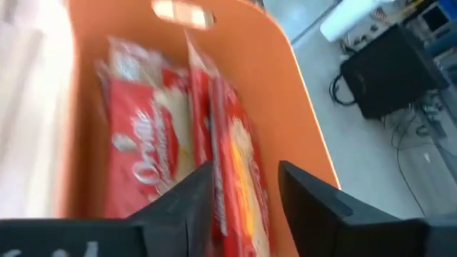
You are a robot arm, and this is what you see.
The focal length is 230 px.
[request] Gripper needs to go left or right to reach the tub at pixel (278,93)?
[reply] right
[request] Horizontal alignment with the bags at pixel (143,164) requires moving which way, left or right?
[reply] left
[request] Tell me how much farther the gripper must advance to line up with the bags at pixel (143,164). Answer in m.
[reply] about 0.047 m
